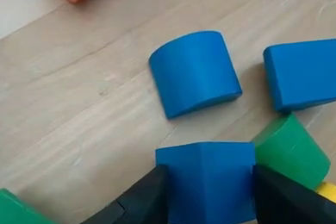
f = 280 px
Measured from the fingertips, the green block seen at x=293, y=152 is 3.8 centimetres away.
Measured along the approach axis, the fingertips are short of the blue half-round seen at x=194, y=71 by 1.4 centimetres.
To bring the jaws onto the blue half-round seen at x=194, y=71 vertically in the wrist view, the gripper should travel 4.0 centimetres up.
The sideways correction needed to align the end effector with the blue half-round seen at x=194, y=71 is 0.5 centimetres to the left.
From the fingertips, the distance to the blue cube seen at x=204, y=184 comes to 1.8 centimetres.
